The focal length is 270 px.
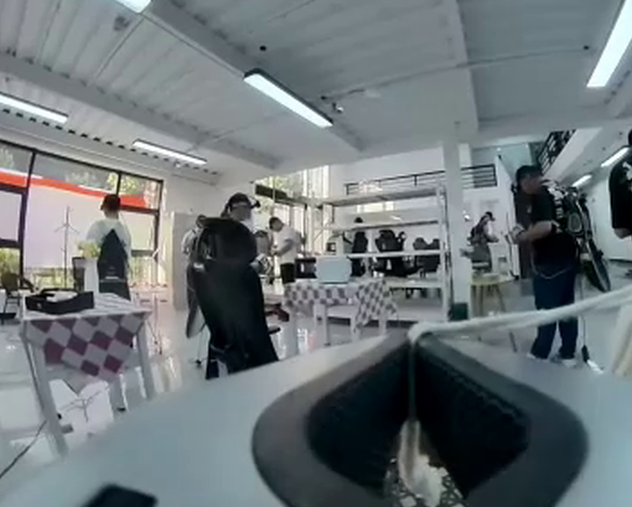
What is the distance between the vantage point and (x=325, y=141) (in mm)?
4191

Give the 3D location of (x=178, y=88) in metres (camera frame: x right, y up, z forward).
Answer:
(-1.708, 1.774, 2.828)

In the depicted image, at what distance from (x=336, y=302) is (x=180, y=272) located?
3958 mm

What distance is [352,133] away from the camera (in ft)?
12.74

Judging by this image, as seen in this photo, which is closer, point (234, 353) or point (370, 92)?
point (234, 353)

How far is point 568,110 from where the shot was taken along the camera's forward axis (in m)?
2.28

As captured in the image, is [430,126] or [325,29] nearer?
[325,29]

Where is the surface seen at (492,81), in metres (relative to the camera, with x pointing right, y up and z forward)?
(1.840, 1.880, 2.129)

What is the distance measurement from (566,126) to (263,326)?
4.24 meters

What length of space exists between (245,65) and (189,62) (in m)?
0.65

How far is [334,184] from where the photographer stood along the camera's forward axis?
5.15 meters

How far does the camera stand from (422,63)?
2080 mm

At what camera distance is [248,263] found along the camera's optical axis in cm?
90.2

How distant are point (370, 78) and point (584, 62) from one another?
236.8 cm

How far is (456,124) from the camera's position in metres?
3.23

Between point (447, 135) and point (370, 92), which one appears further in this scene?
point (447, 135)

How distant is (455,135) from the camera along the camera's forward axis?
3.29 metres

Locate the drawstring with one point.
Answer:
(539, 313)
